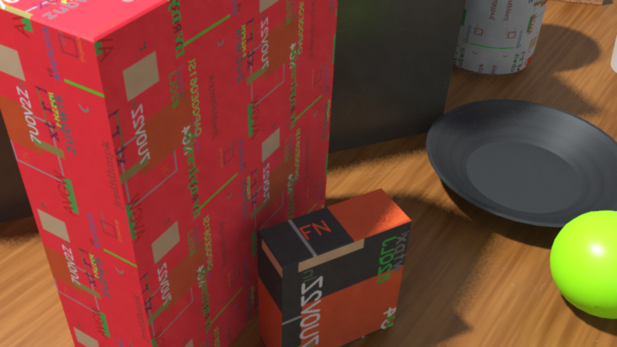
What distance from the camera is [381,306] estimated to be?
371 millimetres

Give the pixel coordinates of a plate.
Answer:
(525, 160)

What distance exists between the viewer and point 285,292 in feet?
1.052

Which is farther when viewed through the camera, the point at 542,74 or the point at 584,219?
the point at 542,74

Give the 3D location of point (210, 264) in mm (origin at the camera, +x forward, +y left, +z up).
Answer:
(321, 47, -43)

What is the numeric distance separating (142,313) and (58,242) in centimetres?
4.9

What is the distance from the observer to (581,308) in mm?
387

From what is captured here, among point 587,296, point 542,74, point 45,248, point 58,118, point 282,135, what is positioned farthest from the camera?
point 542,74

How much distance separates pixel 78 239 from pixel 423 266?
0.228m

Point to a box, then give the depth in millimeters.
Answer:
[332,272], 330 millimeters

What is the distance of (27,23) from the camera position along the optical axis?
215 millimetres

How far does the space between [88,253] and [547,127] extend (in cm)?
38.2

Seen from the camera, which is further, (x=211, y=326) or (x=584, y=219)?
(x=584, y=219)

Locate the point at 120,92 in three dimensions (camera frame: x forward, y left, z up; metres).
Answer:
(0.221, 0.062, 0.027)

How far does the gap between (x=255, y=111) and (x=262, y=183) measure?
0.047 m

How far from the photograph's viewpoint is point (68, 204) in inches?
10.51

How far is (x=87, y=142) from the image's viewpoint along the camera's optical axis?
0.235 metres

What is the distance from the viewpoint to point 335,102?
0.487m

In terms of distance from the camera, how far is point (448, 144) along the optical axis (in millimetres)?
506
